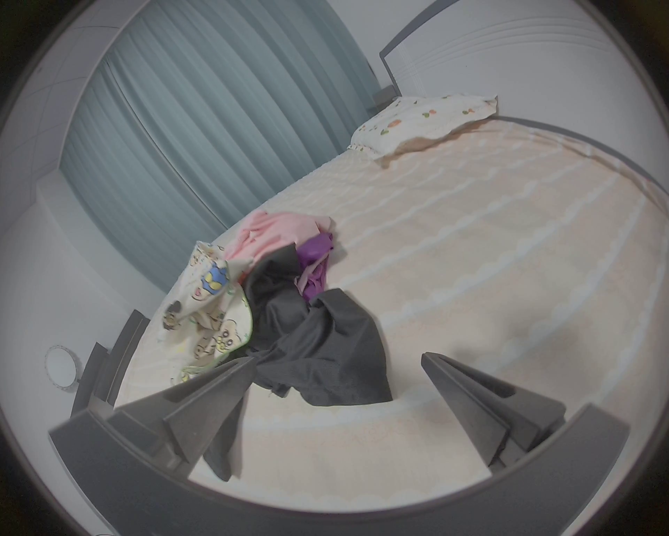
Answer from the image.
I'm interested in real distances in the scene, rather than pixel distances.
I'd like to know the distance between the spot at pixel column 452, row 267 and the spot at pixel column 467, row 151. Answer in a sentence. The vector from the spot at pixel column 452, row 267 to the spot at pixel column 467, row 151 has a length of 13.9 inches.
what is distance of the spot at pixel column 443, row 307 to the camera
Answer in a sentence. As far as I can tell, the spot at pixel column 443, row 307 is 6.0 inches from the camera.
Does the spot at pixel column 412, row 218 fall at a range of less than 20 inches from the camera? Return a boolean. True
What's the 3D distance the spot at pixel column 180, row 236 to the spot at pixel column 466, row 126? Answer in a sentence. The distance from the spot at pixel column 180, row 236 to the spot at pixel column 466, row 126 is 91.2 inches.
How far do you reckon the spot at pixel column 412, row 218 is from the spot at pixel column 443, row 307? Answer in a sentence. The spot at pixel column 412, row 218 and the spot at pixel column 443, row 307 are 6.1 inches apart.
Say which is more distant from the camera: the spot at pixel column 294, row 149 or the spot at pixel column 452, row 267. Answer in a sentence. Looking at the spot at pixel column 294, row 149 and the spot at pixel column 452, row 267, the one further back is the spot at pixel column 294, row 149.
